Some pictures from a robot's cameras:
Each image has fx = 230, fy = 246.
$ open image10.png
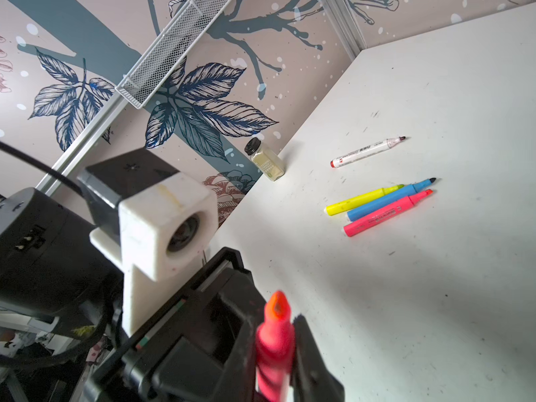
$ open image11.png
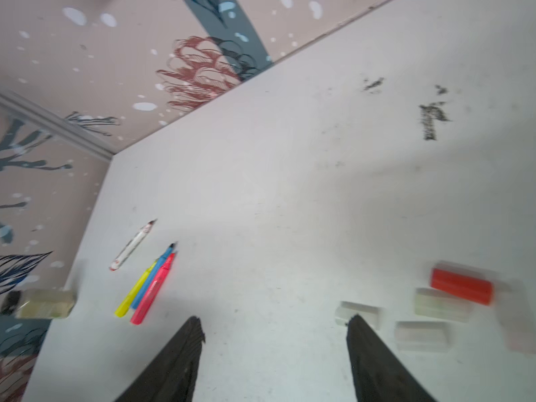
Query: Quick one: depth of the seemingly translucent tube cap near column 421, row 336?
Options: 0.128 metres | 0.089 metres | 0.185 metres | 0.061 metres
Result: 0.185 metres
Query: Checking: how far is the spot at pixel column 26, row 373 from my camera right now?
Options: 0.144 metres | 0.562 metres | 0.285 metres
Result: 0.562 metres
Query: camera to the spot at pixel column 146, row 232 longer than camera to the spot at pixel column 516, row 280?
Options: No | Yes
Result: Yes
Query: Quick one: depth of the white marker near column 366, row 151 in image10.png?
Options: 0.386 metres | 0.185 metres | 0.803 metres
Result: 0.386 metres
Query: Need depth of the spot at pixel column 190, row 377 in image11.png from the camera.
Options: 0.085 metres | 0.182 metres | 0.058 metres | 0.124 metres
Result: 0.085 metres
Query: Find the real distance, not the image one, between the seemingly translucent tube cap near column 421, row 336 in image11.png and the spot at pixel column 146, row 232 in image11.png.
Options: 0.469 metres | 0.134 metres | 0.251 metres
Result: 0.469 metres
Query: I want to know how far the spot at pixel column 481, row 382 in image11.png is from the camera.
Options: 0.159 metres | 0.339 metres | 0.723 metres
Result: 0.159 metres
